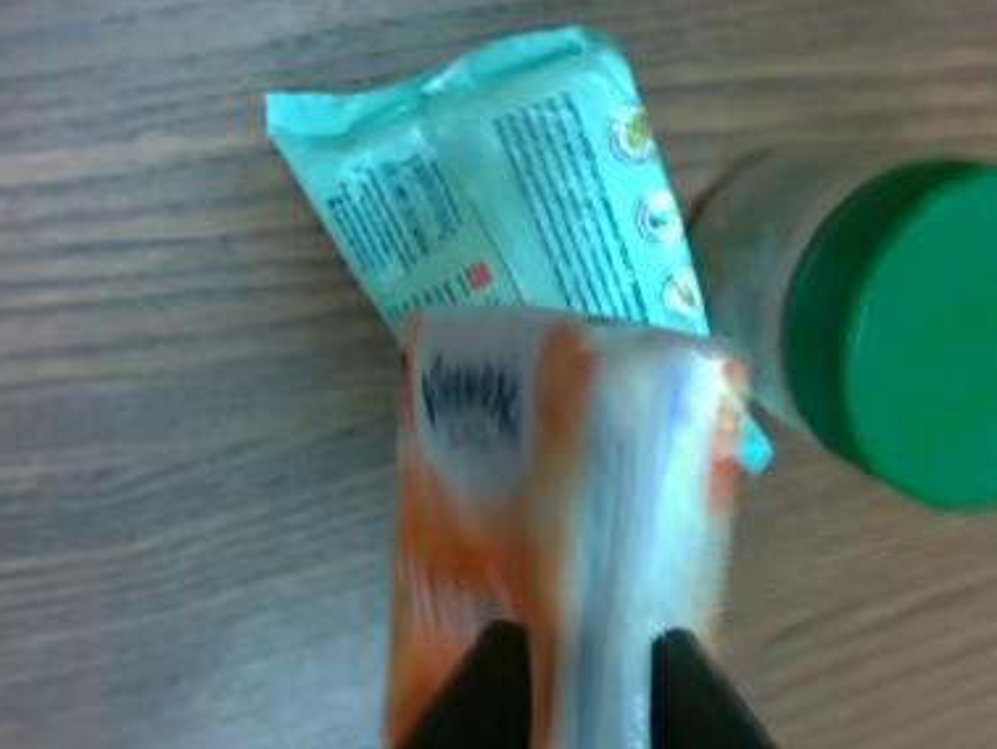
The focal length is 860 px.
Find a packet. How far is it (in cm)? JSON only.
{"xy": [481, 172], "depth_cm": 17.7}
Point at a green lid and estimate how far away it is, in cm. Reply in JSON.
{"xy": [966, 296], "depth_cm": 15.1}
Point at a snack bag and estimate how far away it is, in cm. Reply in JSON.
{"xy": [615, 441], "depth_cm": 8.9}
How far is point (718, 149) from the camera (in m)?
0.217
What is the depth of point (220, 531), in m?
0.208
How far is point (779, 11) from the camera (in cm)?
21.2
